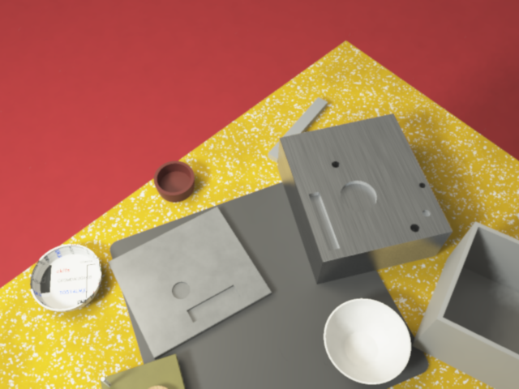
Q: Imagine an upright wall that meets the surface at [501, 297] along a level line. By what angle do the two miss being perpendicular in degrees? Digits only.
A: 0
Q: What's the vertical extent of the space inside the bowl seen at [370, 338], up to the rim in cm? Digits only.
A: 3.8
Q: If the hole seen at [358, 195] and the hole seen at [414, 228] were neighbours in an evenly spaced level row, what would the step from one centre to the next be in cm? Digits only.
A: 7.6
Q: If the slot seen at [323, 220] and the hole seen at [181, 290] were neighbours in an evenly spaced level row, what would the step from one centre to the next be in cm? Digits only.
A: 18.7
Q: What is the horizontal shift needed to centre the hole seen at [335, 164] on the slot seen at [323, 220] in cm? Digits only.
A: 8.3
